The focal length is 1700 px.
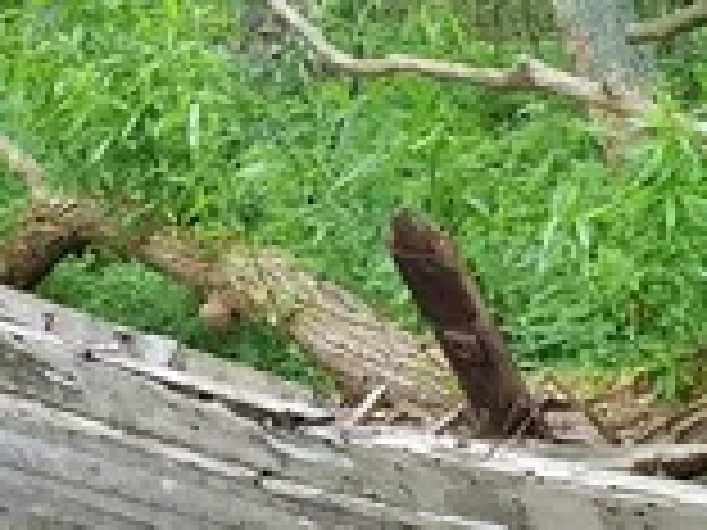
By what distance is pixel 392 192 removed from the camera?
15.0 feet

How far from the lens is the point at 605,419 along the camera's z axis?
3.86m

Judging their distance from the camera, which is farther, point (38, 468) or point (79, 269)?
point (79, 269)

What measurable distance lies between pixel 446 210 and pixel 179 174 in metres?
0.82

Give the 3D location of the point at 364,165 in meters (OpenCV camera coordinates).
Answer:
(0.03, -0.25, 4.40)

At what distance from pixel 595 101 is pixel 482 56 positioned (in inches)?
42.5

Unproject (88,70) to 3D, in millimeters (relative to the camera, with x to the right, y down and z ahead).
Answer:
(-742, -541, 4755)

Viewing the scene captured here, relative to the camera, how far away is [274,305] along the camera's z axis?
4517mm

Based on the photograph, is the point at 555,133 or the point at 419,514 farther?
the point at 555,133

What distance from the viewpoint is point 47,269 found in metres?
5.50

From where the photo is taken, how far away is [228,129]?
15.8 feet

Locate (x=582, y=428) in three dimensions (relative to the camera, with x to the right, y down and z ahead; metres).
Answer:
(0.50, 0.36, 3.75)

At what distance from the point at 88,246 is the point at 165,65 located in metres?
0.90

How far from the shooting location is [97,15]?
4963 millimetres

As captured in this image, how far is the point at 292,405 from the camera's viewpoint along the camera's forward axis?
141 inches

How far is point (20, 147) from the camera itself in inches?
209

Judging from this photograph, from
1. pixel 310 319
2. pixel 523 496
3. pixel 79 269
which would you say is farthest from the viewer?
pixel 79 269

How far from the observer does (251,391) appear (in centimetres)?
372

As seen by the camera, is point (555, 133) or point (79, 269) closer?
point (555, 133)

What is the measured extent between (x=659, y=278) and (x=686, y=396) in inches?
10.6

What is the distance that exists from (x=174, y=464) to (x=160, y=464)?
0.04 m

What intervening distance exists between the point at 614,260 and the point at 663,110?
1.11 feet

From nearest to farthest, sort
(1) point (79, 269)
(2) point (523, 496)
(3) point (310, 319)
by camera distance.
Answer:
1. (2) point (523, 496)
2. (3) point (310, 319)
3. (1) point (79, 269)
